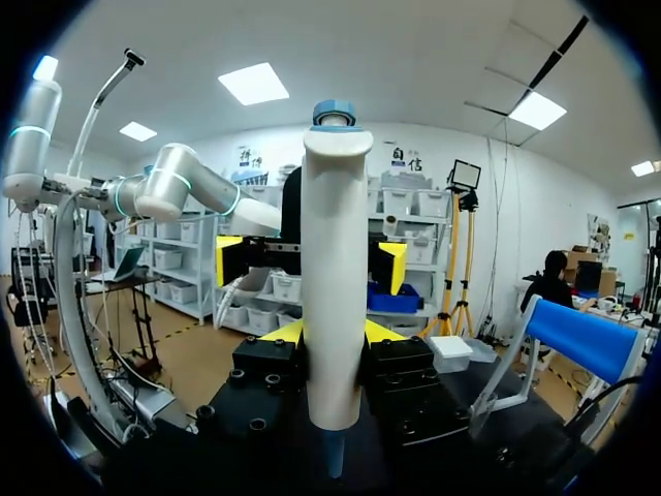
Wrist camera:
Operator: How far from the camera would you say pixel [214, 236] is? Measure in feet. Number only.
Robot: 7.0
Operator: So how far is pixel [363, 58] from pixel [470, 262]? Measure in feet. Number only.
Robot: 6.9
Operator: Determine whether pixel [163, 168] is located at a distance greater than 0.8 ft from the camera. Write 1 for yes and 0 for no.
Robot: 1
